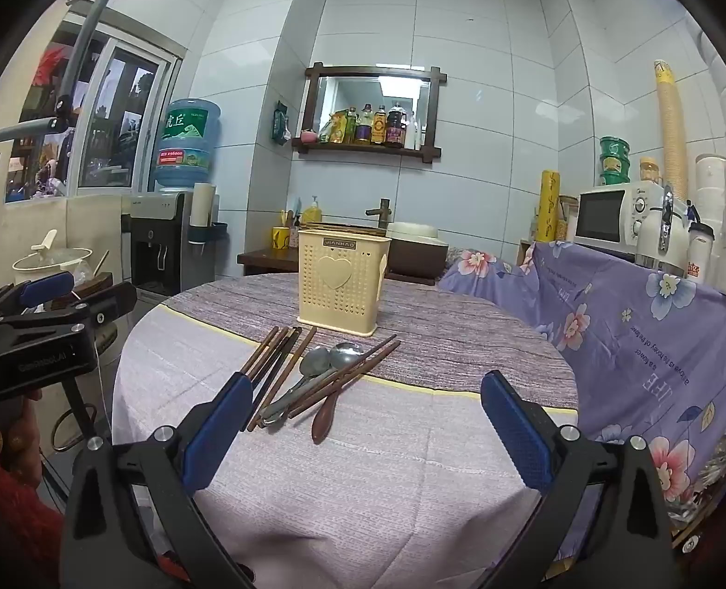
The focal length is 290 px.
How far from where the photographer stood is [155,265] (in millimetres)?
950

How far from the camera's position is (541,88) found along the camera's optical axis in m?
1.082

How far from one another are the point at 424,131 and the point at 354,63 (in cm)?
60.3

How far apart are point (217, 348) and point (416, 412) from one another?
0.896ft

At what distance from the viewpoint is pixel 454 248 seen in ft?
4.121

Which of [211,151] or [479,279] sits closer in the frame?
[479,279]

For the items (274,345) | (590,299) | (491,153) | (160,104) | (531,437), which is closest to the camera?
(531,437)

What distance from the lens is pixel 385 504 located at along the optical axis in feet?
0.520

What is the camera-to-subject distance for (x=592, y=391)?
1.726 ft

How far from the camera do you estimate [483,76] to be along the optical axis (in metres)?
1.136

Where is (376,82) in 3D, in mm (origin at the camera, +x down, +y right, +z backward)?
(-1168, 73, -1248)

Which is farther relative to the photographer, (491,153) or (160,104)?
(491,153)

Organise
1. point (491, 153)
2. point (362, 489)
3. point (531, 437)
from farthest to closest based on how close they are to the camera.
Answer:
point (491, 153), point (362, 489), point (531, 437)

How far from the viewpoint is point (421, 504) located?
159mm

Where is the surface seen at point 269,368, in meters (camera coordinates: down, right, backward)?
(0.090, -0.114, -0.329)

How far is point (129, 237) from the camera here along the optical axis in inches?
35.80

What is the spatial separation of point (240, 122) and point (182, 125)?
0.278m

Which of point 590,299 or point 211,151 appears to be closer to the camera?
point 590,299

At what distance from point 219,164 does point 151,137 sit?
418 millimetres

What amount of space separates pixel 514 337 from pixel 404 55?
1.586 meters

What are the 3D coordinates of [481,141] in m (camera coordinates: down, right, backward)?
(-0.805, 0.622, -1.248)

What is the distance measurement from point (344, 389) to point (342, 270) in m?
0.192

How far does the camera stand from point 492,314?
0.614 metres
